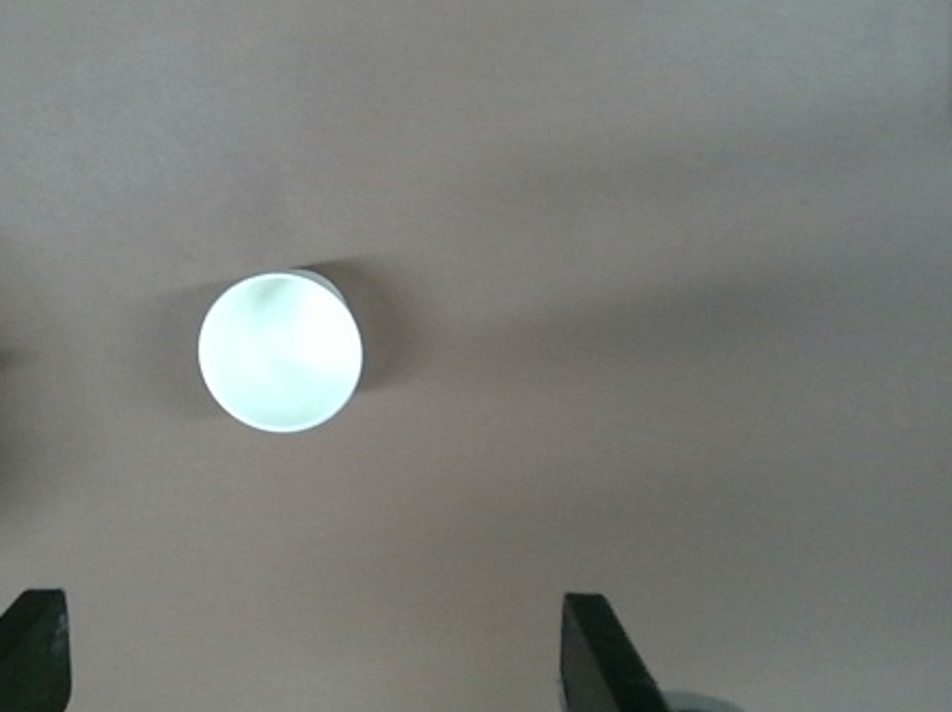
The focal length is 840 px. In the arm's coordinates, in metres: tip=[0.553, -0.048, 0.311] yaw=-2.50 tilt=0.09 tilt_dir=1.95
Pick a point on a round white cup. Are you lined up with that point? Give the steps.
Round white cup: at (281, 335)
Spot straight below the gripper: (362, 333)
Error right in the picture ≈ -0.045 m
Error up in the picture ≈ 0.000 m
Picture right, in the arm's axes = (cos(yaw), sin(yaw)) = (cos(-2.50), sin(-2.50)) = (-0.801, -0.598)
Picture up, in the arm's axes = (-sin(yaw), cos(yaw)) = (0.598, -0.801)
Move = error right × picture right + error up × picture up = -0.045 × (-0.801, -0.598) + 0.000 × (0.598, -0.801) = (0.036, 0.027) m
Target = tip + move = (0.553, -0.048) + (0.036, 0.027) = (0.589, -0.021) m
Distance to move = √(0.036² + 0.027²) = 0.045 m
Lined up (within 0.02 m)? 0.045 ≥ 0.02, so no
